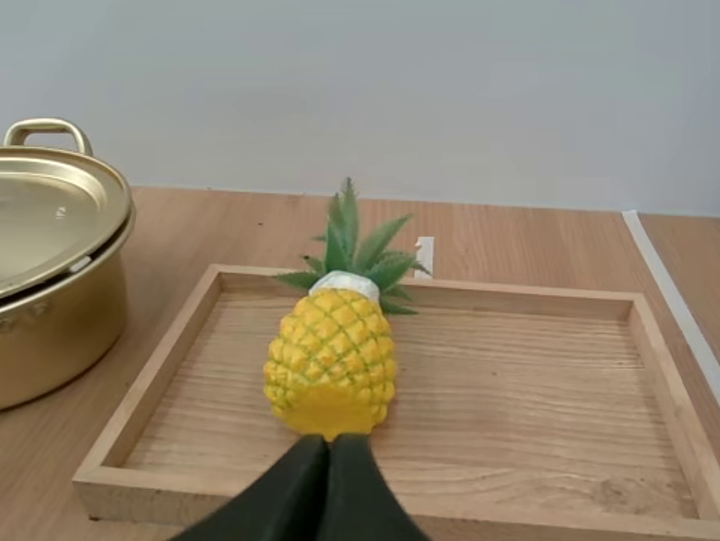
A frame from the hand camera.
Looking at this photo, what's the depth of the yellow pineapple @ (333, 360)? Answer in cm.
Approximately 23.4 centimetres

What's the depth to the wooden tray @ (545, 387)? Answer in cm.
Approximately 29.0 centimetres

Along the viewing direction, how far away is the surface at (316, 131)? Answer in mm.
Approximately 469 millimetres

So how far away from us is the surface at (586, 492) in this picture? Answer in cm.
Approximately 23.7 centimetres

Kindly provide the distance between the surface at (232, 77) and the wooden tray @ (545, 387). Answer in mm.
Approximately 326 millimetres

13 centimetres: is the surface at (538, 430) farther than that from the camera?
Yes

